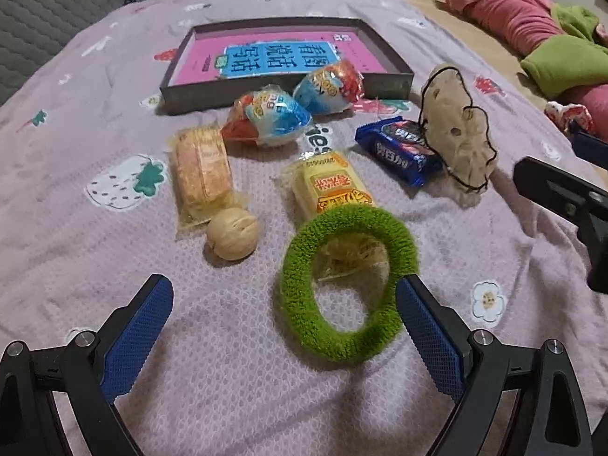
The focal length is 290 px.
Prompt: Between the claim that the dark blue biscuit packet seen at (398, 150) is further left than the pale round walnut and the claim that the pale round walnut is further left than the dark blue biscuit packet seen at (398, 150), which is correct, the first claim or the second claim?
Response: the second claim

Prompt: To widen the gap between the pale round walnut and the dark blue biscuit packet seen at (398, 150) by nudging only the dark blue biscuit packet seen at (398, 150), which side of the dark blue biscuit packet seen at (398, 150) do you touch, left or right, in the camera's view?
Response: left

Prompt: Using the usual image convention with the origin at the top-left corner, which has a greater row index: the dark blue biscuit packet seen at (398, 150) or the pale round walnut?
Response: the pale round walnut

